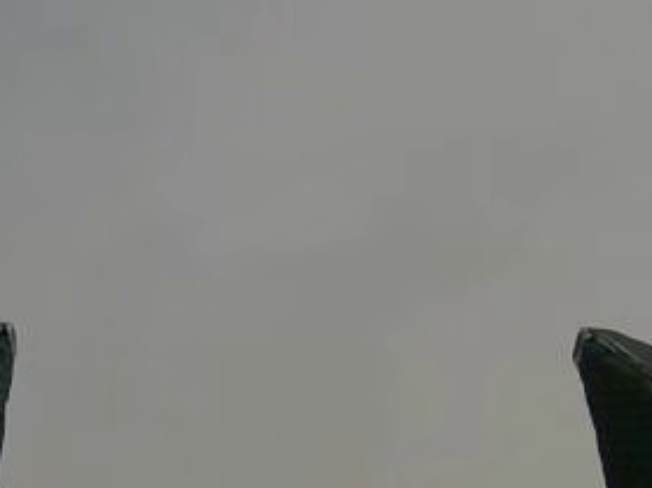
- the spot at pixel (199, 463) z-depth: 0.294 m
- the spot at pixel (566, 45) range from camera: 0.566 m
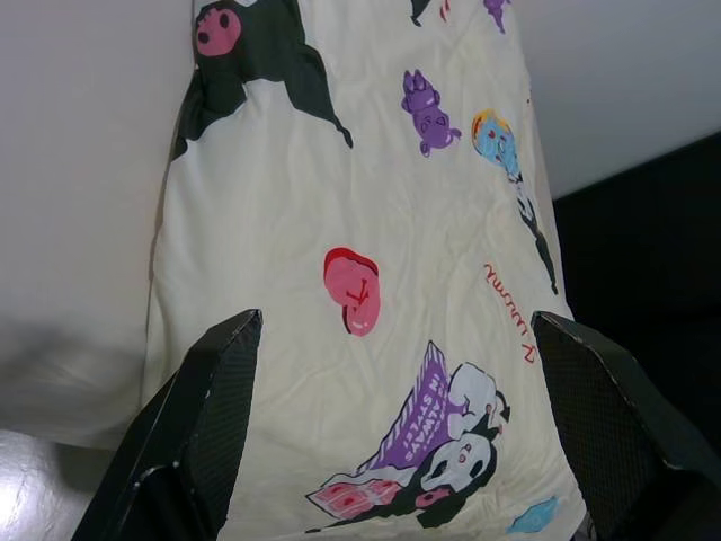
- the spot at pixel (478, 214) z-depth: 0.589 m
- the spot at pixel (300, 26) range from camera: 0.390 m
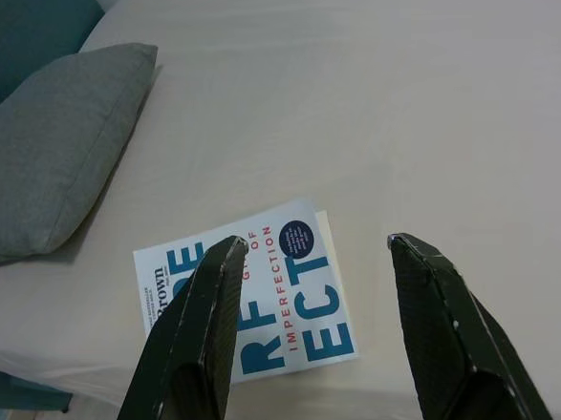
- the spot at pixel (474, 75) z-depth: 0.469 m
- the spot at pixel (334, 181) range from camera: 0.429 m
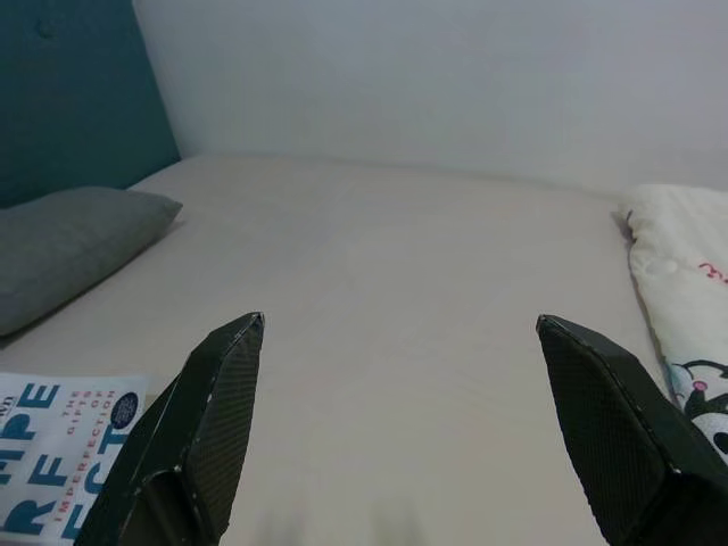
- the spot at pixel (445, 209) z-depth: 0.807 m
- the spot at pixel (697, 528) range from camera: 0.063 m
